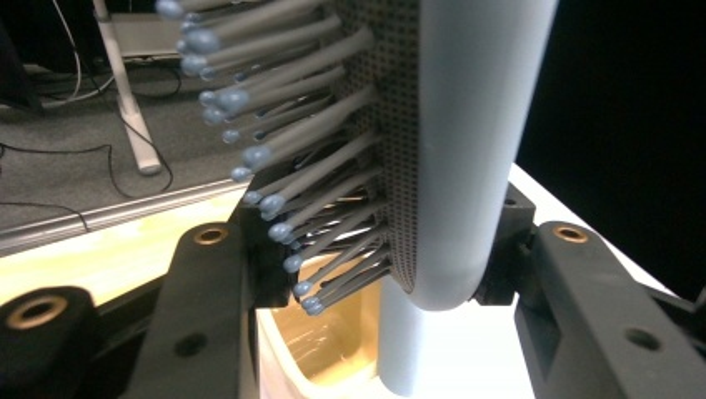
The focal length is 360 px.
**Question:** Please report the distance between the lens and the surface at (72,135).
**Answer:** The depth is 132.1 cm.

**Question:** distance from camera to the surface at (25,117)?
**Answer:** Somewhere near 134.5 cm.

**Question:** How far does the camera sit from the surface at (407,167)?
**Answer:** Depth: 6.5 cm.

**Question:** what is distance of the surface at (215,135) to the camera
**Answer:** Around 148.3 cm.

**Question:** Determine whether the surface at (535,298) is positioned at a distance of less than 19 cm from the camera. True or false?
**Answer:** true

**Question:** The surface at (303,328) — depth?
**Answer:** Estimated at 30.5 cm.

**Question:** How far from the camera would you say the surface at (320,122) is?
**Answer:** It's 6.4 cm away.

